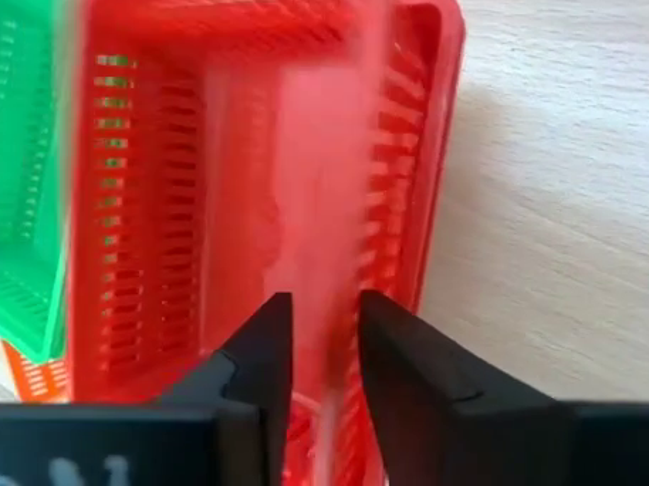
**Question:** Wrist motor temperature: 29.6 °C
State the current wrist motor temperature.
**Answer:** 29.6 °C

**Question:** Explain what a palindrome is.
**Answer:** A palindrome is a word or phrase that reads the same forwards and backwards, such as "level".

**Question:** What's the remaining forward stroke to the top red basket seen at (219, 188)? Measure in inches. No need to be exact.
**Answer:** 5 inches

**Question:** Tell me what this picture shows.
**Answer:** A black gripper is positioned over a red plastic basket, with green and orange baskets to the left and a pale wooden surface to the right.

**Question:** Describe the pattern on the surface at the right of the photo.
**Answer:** It has a pale wood-grain pattern with fine streaks.

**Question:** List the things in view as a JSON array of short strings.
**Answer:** ["red plastic basket", "green plastic basket", "orange plastic basket", "light wooden surface", "black gripper jaws"]

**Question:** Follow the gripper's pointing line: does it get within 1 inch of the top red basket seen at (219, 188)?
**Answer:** nope

